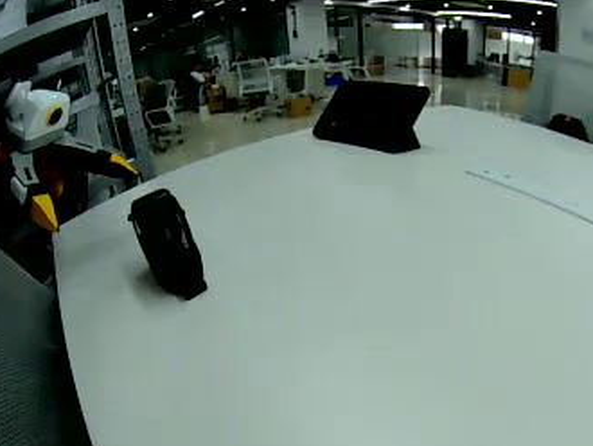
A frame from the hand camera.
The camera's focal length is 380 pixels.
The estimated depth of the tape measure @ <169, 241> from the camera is 34.1 cm.
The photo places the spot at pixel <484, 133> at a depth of 72.0 cm.
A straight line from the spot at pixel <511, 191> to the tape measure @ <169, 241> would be 42.4 cm long.
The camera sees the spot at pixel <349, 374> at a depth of 23.0 cm.
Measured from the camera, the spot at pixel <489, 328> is 24.8 cm away.
